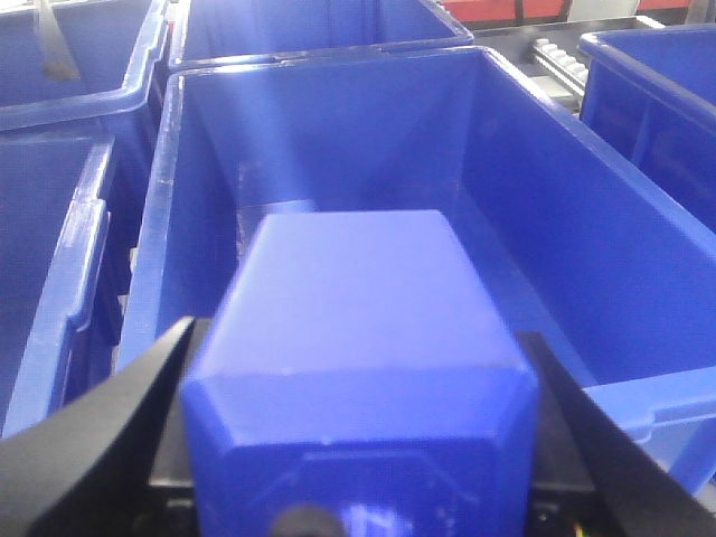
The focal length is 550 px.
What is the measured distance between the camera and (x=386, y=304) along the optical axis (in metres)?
0.086

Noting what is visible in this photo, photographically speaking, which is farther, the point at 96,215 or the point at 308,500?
the point at 96,215

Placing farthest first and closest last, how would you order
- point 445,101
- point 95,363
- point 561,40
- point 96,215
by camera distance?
point 561,40
point 445,101
point 96,215
point 95,363

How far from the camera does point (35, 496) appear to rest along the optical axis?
60 mm

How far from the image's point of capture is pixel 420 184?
2.272ft

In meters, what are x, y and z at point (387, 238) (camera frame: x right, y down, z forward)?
(0.008, -0.001, 0.108)

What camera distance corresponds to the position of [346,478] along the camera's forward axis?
0.063m

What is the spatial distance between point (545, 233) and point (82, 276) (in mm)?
385

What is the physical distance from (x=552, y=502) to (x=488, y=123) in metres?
0.571

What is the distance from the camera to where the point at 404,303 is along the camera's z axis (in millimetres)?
86

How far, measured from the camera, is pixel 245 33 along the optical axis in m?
0.991

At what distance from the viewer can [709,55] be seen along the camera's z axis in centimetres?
65.8

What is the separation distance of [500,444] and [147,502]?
0.050 meters

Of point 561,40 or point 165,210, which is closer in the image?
point 165,210

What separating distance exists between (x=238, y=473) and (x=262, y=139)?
585mm

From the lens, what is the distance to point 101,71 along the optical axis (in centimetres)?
77.4

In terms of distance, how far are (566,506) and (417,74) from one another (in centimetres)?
58.8

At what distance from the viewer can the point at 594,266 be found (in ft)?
1.440

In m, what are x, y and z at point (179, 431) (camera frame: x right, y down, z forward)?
(-0.026, 0.029, 0.086)

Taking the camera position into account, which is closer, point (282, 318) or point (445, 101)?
point (282, 318)

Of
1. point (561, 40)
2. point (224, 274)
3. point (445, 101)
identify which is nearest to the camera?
point (224, 274)

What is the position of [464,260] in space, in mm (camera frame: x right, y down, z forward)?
(22, 3, 101)

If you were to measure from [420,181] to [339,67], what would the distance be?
0.585 ft
